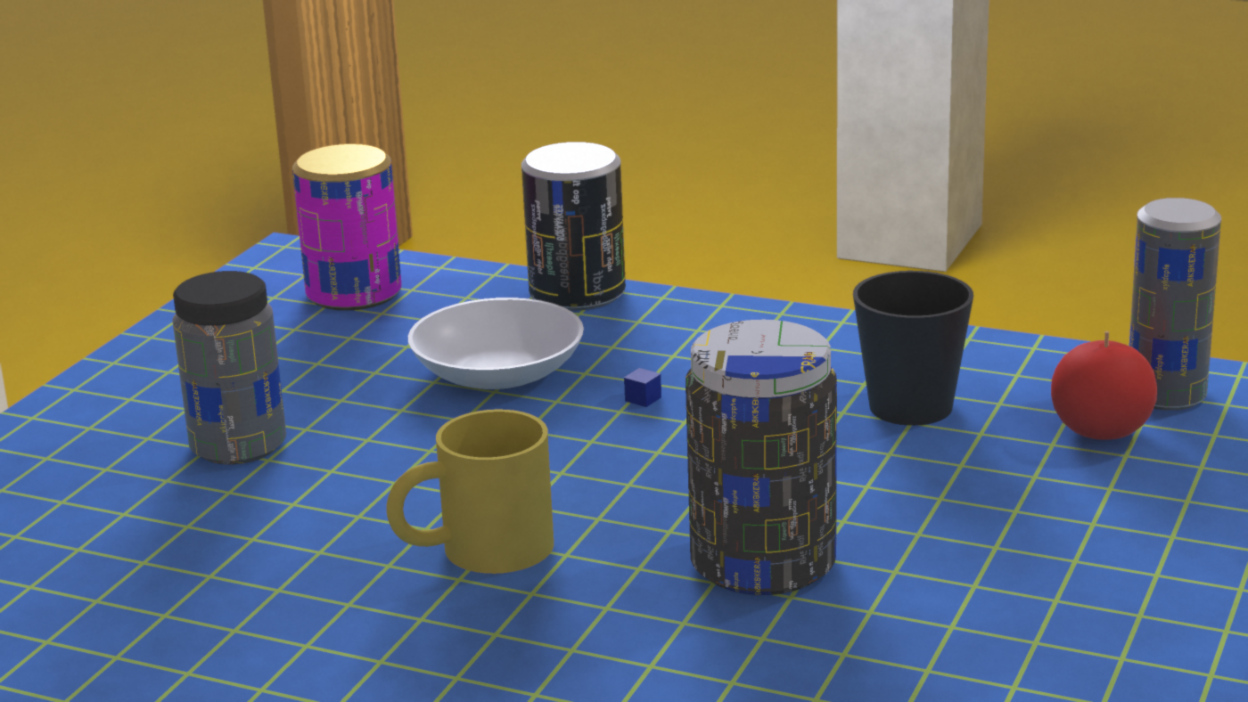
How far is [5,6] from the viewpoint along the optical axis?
5975mm

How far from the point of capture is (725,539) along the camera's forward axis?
1264mm

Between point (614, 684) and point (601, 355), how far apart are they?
429mm

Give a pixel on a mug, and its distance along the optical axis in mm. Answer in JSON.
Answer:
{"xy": [486, 493], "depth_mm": 1290}

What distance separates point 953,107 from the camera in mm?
3940

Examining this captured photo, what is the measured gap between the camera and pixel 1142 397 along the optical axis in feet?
4.624

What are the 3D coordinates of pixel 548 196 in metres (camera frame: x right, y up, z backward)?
(-0.055, 0.113, -1.626)

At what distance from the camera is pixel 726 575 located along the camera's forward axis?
1274 mm

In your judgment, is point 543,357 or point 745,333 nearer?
point 745,333

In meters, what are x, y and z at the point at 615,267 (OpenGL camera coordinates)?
(-0.006, 0.063, -1.662)

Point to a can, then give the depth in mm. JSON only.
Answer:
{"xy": [574, 225], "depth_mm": 1632}

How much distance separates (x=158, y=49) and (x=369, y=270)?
4.065m

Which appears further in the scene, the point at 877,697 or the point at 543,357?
the point at 543,357

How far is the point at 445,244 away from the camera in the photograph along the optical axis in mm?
4273

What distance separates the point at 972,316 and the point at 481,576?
265.9 cm

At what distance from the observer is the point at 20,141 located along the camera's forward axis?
194.31 inches

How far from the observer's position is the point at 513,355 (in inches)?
62.43

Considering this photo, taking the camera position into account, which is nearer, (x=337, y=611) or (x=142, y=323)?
(x=337, y=611)

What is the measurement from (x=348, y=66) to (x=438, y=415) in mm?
2574
